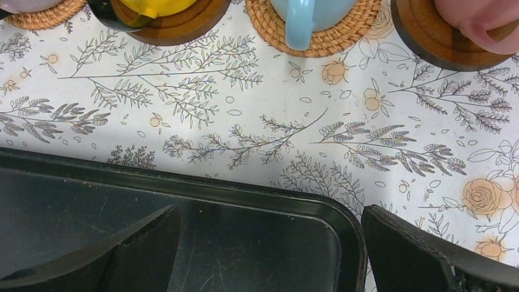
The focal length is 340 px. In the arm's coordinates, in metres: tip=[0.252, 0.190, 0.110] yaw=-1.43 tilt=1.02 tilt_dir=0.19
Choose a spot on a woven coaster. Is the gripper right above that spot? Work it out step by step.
Woven coaster: pixel (332, 41)
Going straight down, the gripper lands at: (284, 217)
Gap right in the picture ≈ 0.038 m
Gap up in the picture ≈ 0.135 m
Picture right, in the arm's axes = (cos(yaw), sin(yaw)) = (cos(-1.43), sin(-1.43)) = (0.140, -0.990)
Picture up, in the arm's axes = (-sin(yaw), cos(yaw)) = (0.990, 0.140)
Move = gap right × picture right + gap up × picture up = 0.038 × (0.140, -0.990) + 0.135 × (0.990, 0.140) = (0.139, -0.019) m
New position = tip + move = (0.252, 0.190) + (0.139, -0.019) = (0.391, 0.171) m
Distance to move = √(0.139² + (-0.019)²) = 0.140 m
Lined up (within 0.02 m)? 0.140 ≥ 0.02, so no
